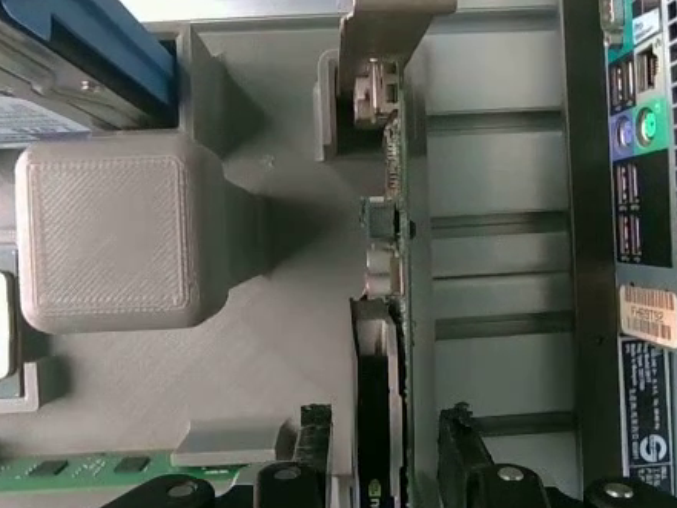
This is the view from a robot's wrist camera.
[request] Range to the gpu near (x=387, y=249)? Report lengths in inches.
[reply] 6.2 inches
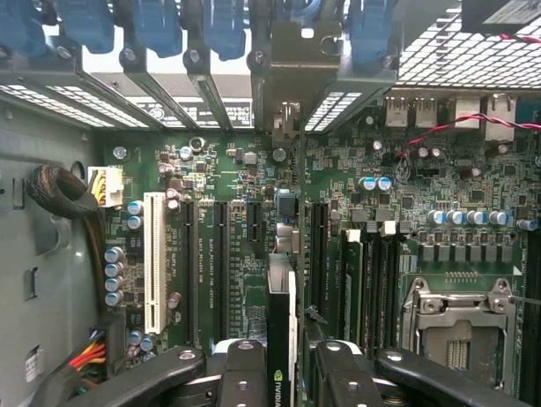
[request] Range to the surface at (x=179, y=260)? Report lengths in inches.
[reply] 8.6 inches
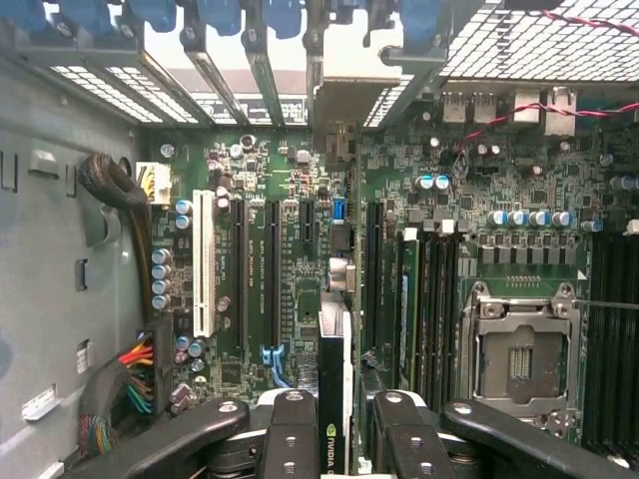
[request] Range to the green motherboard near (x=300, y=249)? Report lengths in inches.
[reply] 9.5 inches
